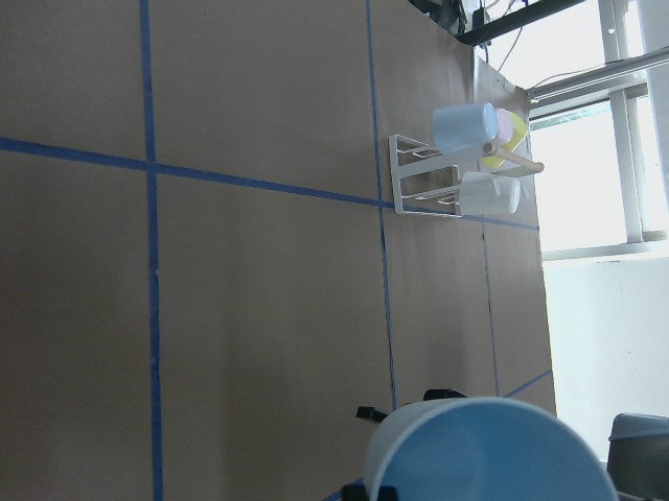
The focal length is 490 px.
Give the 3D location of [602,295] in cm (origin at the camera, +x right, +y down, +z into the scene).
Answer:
(130.6, 20.8, 237.1)

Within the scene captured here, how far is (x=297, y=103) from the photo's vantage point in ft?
2.111

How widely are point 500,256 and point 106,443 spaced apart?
0.946 metres

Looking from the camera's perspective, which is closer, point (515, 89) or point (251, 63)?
point (251, 63)

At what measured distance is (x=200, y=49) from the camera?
530 millimetres

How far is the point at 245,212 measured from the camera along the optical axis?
0.555 metres

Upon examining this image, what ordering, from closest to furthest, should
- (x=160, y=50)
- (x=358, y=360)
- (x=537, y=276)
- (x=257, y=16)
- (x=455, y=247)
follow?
1. (x=160, y=50)
2. (x=257, y=16)
3. (x=358, y=360)
4. (x=455, y=247)
5. (x=537, y=276)

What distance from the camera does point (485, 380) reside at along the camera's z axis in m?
1.011

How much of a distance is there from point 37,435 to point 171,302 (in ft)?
0.507

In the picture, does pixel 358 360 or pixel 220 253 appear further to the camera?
pixel 358 360

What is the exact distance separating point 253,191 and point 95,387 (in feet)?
0.874

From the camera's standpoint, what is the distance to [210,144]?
52.8 cm

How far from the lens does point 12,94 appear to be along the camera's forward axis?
38.3cm

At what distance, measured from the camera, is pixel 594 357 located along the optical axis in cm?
236.1

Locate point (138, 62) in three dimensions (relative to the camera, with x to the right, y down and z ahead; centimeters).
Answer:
(-19.1, -18.6, 47.1)

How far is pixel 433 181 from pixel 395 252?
0.203 metres

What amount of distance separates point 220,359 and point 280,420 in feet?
0.378

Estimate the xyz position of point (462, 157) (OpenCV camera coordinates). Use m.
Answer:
(0.191, -0.144, 0.728)

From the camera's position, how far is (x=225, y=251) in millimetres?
529

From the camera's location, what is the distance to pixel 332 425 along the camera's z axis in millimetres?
636

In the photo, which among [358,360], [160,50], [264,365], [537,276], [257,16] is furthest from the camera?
[537,276]

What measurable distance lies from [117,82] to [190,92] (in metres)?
0.080
